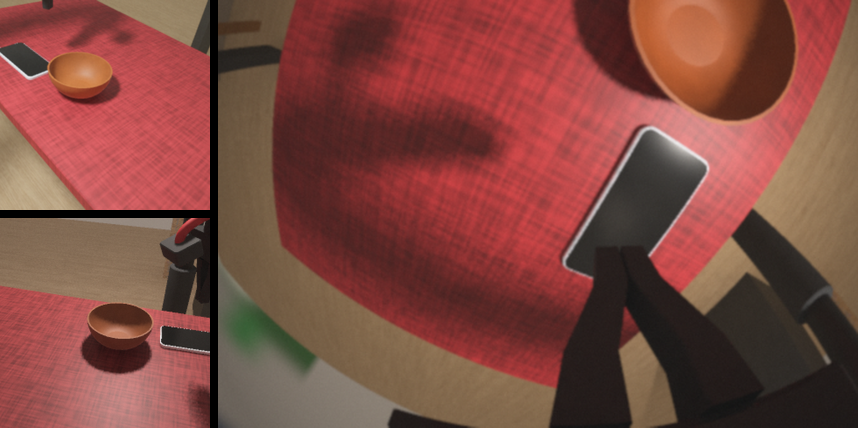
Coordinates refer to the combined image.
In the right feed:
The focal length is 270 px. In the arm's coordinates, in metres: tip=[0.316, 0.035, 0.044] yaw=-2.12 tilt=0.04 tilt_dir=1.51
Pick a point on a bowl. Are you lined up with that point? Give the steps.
Bowl: pixel (715, 44)
Going straight down, the gripper lands at: (593, 165)
Error right in the image ≈ 0.103 m
Error up in the image ≈ 0.115 m
Image right, in the arm's axes = (cos(yaw), sin(yaw)) = (cos(-2.12), sin(-2.12)) = (-0.522, -0.853)
Image up, in the arm's axes = (-sin(yaw), cos(yaw)) = (0.853, -0.522)
Move = error right × image right + error up × image up = 0.103 × (-0.522, -0.853) + 0.115 × (0.853, -0.522) = (0.044, -0.148) m
Goal = tip + move = (0.316, 0.035) + (0.044, -0.148) = (0.360, -0.113) m
Distance to move = √(0.044² + (-0.148)²) = 0.154 m
Lined up (within 0.02 m)? 0.154 ≥ 0.02, so no
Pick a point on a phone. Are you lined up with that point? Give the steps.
Phone: pixel (639, 198)
Going straight down, the gripper lands at: (593, 165)
Error right in the image ≈ 0.042 m
Error up in the image ≈ -0.027 m
Image right, in the arm's axes = (cos(yaw), sin(yaw)) = (cos(-2.12), sin(-2.12)) = (-0.522, -0.853)
Image up, in the arm's axes = (-sin(yaw), cos(yaw)) = (0.853, -0.522)
Move = error right × image right + error up × image up = 0.042 × (-0.522, -0.853) + (-0.027) × (0.853, -0.522) = (-0.045, -0.022) m
Goal = tip + move = (0.316, 0.035) + (-0.045, -0.022) = (0.271, 0.013) m
Distance to move = √((-0.045)² + (-0.022)²) = 0.050 m
Lined up (within 0.02 m)? 0.050 ≥ 0.02, so no
